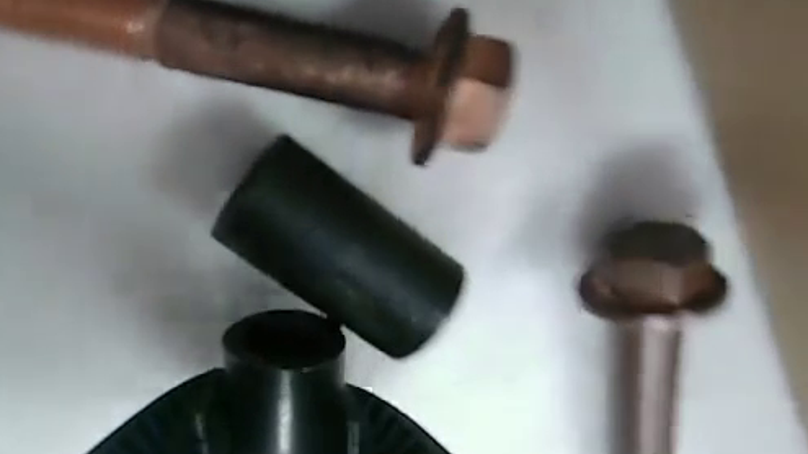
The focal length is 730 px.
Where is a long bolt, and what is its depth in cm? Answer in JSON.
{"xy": [211, 36], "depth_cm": 9.8}
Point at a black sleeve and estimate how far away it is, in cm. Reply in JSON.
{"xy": [286, 394], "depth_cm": 10.5}
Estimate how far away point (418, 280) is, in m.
0.106
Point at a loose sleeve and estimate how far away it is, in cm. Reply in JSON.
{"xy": [337, 245], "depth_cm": 10.3}
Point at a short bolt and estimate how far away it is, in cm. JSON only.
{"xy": [647, 378], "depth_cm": 11.4}
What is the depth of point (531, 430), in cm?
13.1
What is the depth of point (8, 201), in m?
0.114
